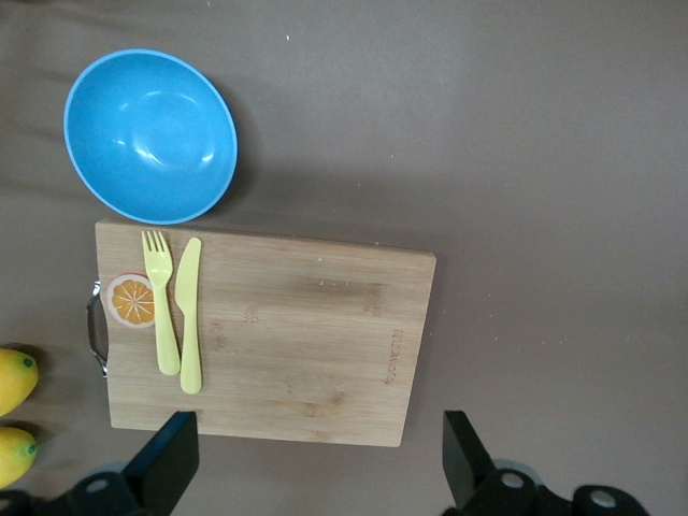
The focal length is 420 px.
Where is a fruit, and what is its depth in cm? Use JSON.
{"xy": [17, 366], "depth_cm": 40.7}
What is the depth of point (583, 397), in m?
0.491
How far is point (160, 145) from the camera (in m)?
0.368
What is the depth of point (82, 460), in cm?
48.7
